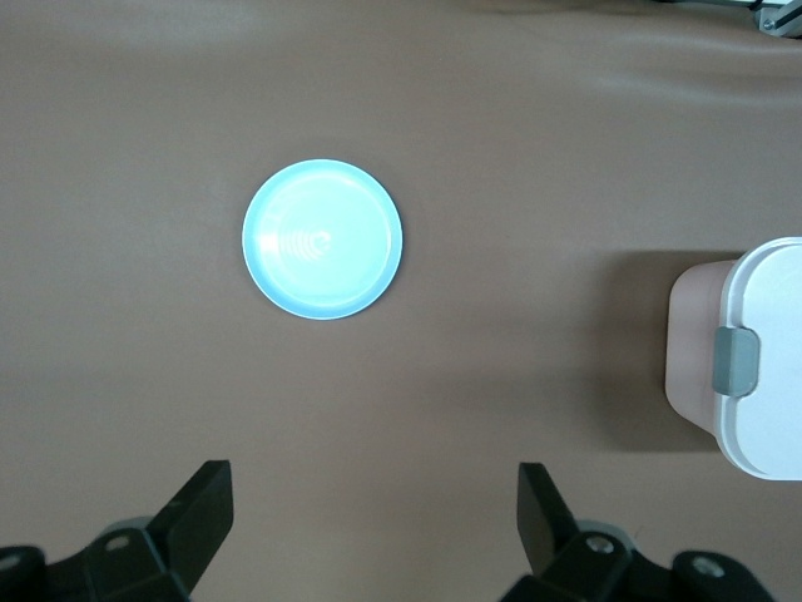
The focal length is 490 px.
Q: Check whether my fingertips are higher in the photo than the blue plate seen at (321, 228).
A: No.
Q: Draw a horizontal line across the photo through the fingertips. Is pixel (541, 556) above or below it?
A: Pixel (541, 556) appears below the fingertips in the photo.
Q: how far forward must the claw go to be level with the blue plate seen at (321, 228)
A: Estimated 16.7 in.
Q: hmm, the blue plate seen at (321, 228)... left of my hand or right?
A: Hmm, left.
